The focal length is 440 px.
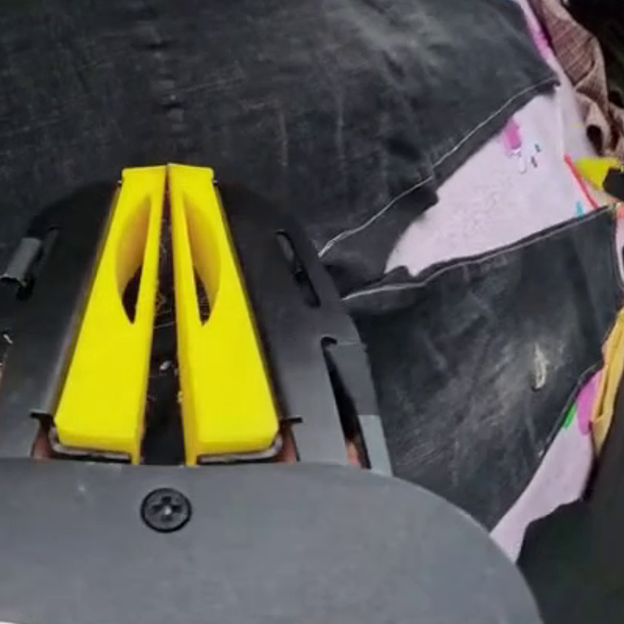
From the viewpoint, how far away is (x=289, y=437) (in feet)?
0.241

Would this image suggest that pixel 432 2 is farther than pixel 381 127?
Yes

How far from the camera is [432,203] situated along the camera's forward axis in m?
0.450

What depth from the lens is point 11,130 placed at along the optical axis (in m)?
0.201

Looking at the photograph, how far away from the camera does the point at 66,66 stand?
21.8 centimetres

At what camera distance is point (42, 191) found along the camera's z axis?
0.713 ft

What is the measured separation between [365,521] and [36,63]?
11.53 inches

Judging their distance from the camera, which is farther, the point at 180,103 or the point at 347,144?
the point at 347,144

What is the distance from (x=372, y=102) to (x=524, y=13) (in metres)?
0.700

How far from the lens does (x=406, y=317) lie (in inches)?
15.68

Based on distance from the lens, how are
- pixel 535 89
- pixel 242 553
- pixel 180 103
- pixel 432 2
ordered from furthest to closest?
pixel 535 89, pixel 432 2, pixel 180 103, pixel 242 553

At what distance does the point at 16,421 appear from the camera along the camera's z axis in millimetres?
59

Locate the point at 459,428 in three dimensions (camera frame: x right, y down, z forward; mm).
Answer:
(145, 114, 431)

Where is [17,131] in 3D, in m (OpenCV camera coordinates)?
(-0.173, -0.102, 0.203)

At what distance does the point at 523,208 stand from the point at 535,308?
0.446 feet

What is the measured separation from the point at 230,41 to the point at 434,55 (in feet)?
1.012

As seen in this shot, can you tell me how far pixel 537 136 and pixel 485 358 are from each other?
414 millimetres

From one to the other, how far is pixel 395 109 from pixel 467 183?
13.7cm

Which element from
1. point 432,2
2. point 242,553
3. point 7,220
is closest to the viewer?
point 242,553

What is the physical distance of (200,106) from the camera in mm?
274

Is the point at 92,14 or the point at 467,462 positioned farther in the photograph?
the point at 467,462

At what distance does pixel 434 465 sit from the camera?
0.405 m

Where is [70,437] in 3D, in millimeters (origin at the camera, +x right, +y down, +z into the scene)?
(-35, 22, 62)
